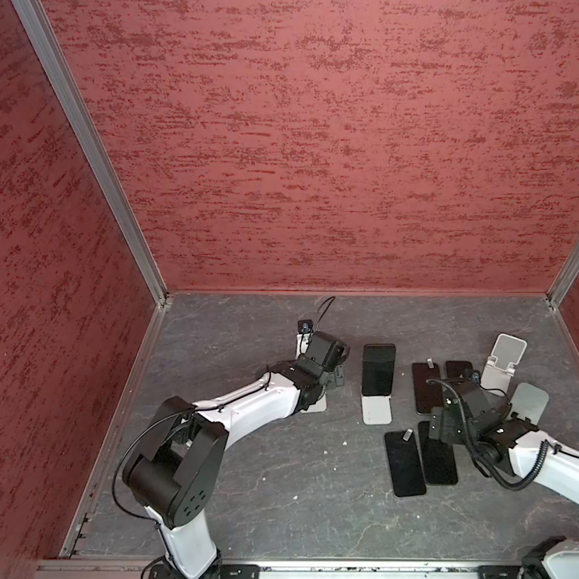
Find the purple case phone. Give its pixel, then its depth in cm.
(407, 473), 89.1 cm
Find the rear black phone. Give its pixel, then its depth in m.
(377, 363), 0.918 m
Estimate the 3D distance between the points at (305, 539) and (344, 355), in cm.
37.5
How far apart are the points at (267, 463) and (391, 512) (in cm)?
28.6
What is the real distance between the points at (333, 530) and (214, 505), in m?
0.250
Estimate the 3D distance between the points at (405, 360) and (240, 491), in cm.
51.1
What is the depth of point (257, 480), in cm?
88.0
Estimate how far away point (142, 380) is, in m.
1.067
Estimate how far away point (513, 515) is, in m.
0.840
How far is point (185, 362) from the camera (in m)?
1.078
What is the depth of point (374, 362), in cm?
91.9
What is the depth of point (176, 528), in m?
0.480
